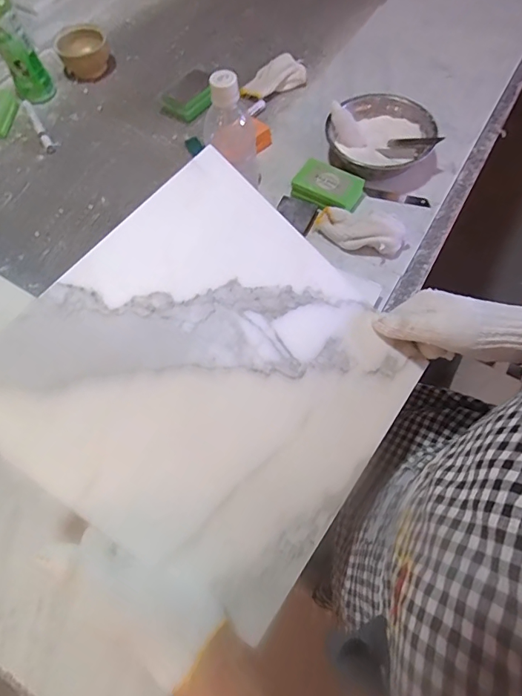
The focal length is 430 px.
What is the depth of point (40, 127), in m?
0.755
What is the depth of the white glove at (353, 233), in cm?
59.8
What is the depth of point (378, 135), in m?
0.629
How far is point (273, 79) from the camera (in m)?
0.772
